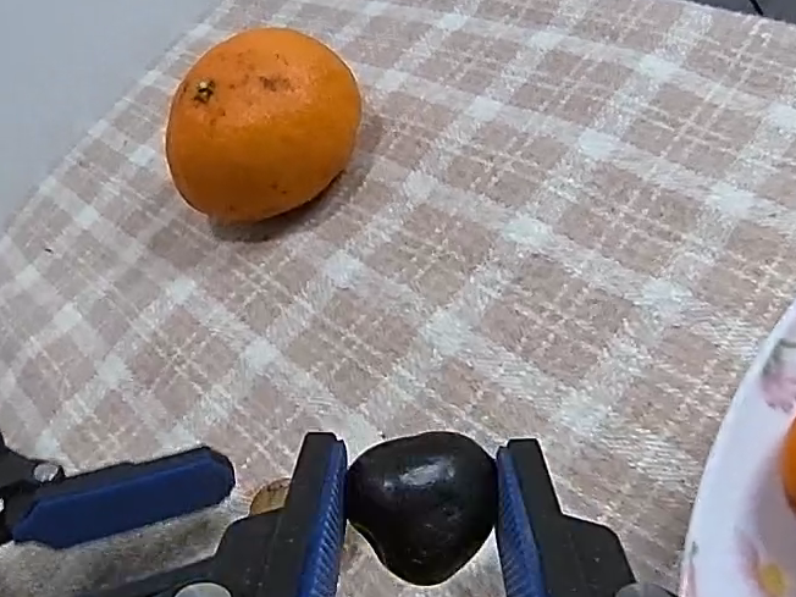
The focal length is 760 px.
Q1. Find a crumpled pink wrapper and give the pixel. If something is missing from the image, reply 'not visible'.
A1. not visible

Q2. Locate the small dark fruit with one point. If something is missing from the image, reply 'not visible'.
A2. (423, 504)

